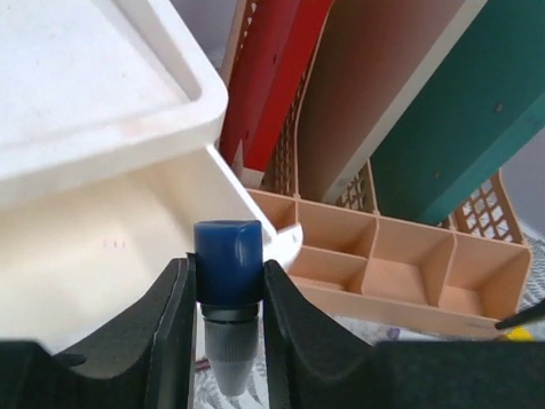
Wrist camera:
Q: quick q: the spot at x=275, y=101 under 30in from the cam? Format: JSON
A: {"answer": true}
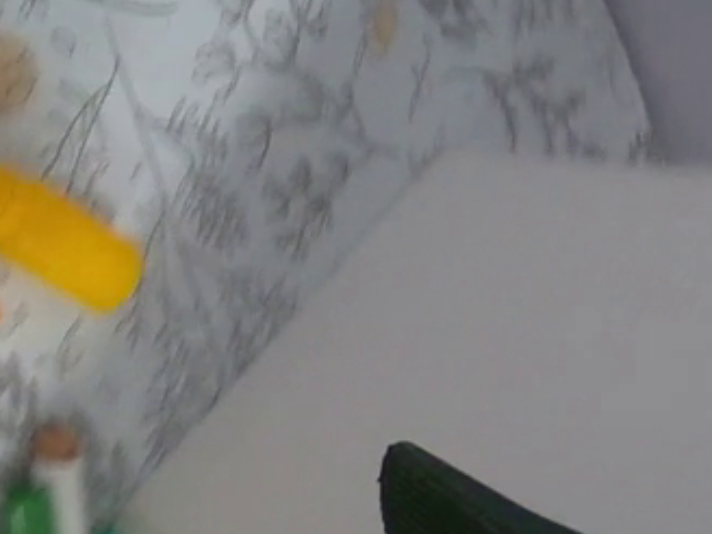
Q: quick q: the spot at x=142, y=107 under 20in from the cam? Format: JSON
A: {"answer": true}
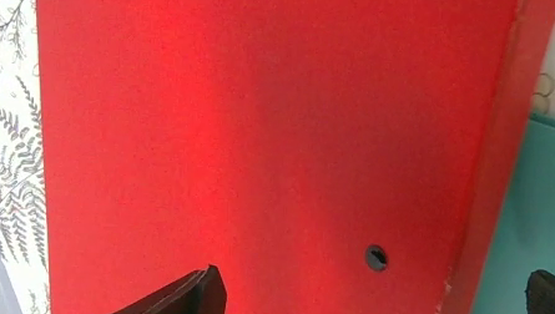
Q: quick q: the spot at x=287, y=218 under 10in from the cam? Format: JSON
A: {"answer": true}
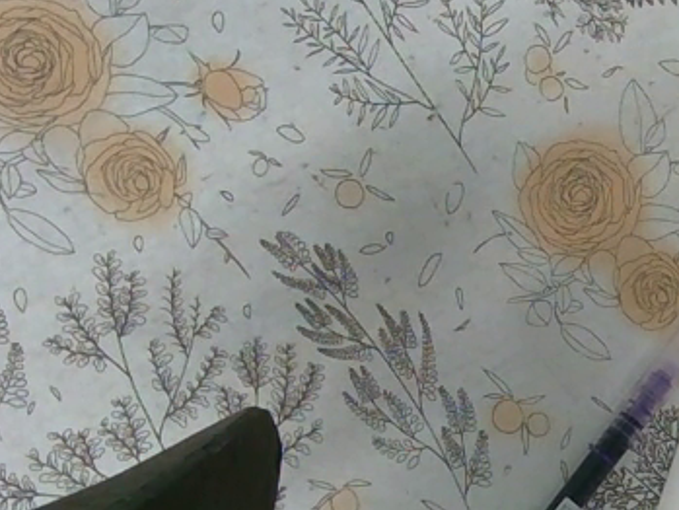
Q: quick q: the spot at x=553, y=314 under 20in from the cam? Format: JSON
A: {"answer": true}
